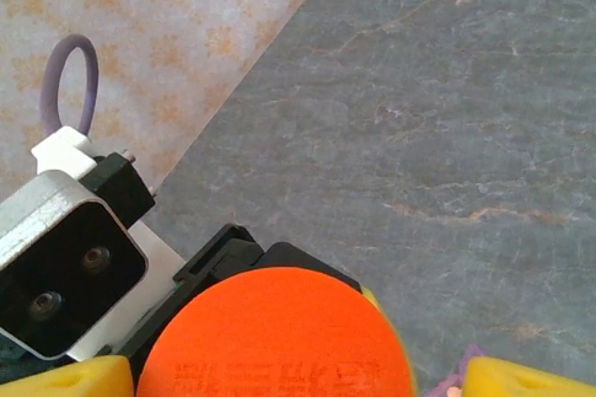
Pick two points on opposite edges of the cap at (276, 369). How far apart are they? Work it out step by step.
Actual size ≈ 4.9 cm
Opposite edges: (141, 369), (409, 369)
Apparent size = 409 - 141 = 268 px
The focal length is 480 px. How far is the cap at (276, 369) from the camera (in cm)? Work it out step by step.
Distance from the camera = focal length × actual size / apparent size = 480 × 4.9 / 268 = 8.8 cm
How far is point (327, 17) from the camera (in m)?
0.712
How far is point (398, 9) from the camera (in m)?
0.635
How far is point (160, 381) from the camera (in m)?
0.087
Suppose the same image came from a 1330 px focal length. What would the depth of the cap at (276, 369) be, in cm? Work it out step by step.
Distance from the camera = focal length × actual size / apparent size = 1330 × 4.9 / 268 = 24.3 cm
